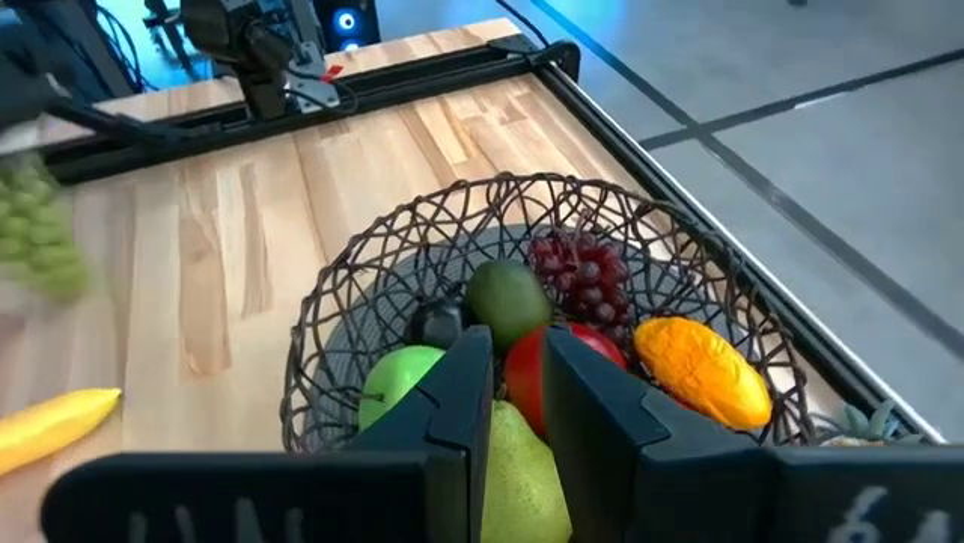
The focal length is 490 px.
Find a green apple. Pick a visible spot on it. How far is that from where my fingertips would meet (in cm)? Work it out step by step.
Where the fingertips would meet: at (528, 354), depth ≈ 10.9 cm
Green apple: at (402, 367), depth ≈ 31.9 cm
Forward = object depth − fingertip depth = 31.9 − 10.9 = 21.0 cm
Right of the fingertips ≈ -6.1 cm
Down from the fingertips ≈ 4.4 cm
Total distance = √(forward² + right² + down²) = √(21.0² + (-6.1)² + 4.4²) = 22.3 cm
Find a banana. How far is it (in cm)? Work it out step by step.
Position in the image: (41, 429)
Edges: (47, 402), (66, 446)
Size in pixels = √((66 − 47)² + (446 − 402)²) = 48 px
Actual size ≈ 3.6 cm
Distance from the camera = focal length × actual size ÷ size in pixels = 490 × 3.6 ÷ 48 = 36.8 cm
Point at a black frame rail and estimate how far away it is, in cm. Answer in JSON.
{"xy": [85, 159], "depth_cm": 61.4}
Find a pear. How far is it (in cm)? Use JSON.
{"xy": [523, 506], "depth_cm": 26.5}
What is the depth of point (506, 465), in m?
0.271
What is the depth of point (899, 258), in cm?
157.5
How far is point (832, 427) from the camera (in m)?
0.351
